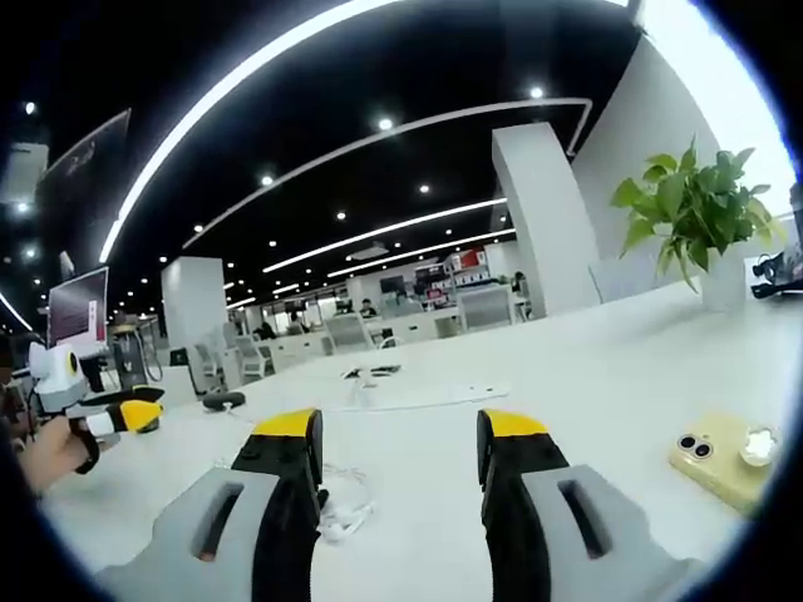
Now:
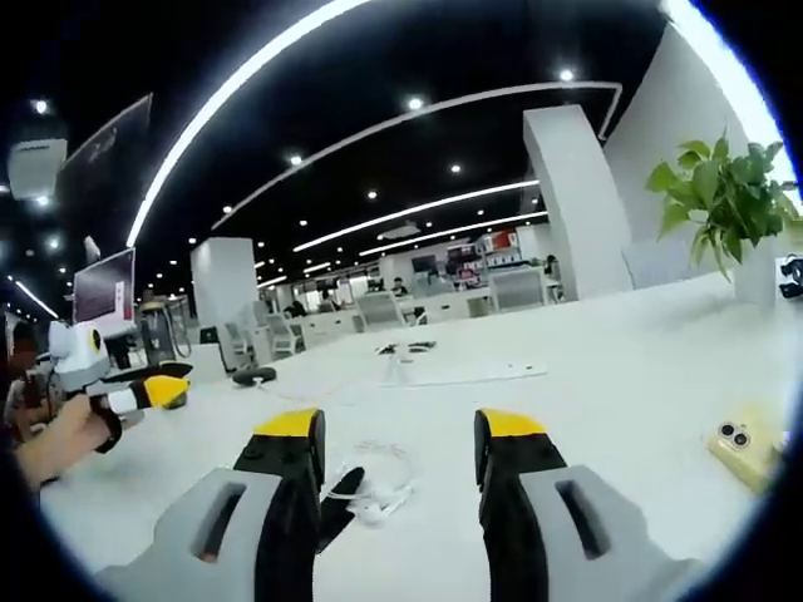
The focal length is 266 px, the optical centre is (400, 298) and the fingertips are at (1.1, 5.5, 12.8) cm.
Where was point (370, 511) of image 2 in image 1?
[333, 529]
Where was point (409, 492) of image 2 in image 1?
[368, 512]
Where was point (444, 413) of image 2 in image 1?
[408, 436]
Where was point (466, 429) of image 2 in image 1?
[427, 452]
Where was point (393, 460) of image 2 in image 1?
[354, 483]
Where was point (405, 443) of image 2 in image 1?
[367, 466]
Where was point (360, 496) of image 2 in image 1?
[325, 516]
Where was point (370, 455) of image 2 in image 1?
[333, 478]
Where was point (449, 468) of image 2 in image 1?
[409, 489]
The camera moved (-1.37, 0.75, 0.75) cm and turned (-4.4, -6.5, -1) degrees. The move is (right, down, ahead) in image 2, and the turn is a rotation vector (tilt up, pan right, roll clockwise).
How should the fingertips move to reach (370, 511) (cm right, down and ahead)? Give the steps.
Match in image 1: (333, 529)
Lens distortion: too large to triangulate
Depth ≈ 13.8 cm
Right of the camera ≈ -2.0 cm
Down from the camera ≈ 14.6 cm
From the fingertips = (right, down, depth) − fingertips = (-2.0, 14.6, 13.8) − (1.1, 5.5, 12.8) = (-3.1, 9.1, 1.0) cm
Between the fingers? no
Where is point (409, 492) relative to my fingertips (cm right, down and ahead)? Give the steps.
Match in image 1: (368, 512)
Lens distortion: too large to triangulate
Depth ≈ 15.6 cm
Right of the camera ≈ 0.7 cm
Down from the camera ≈ 14.1 cm
From the fingertips = (right, down, depth) − fingertips = (0.7, 14.1, 15.6) − (1.1, 5.5, 12.8) = (-0.4, 8.6, 2.8) cm
Between the fingers? no
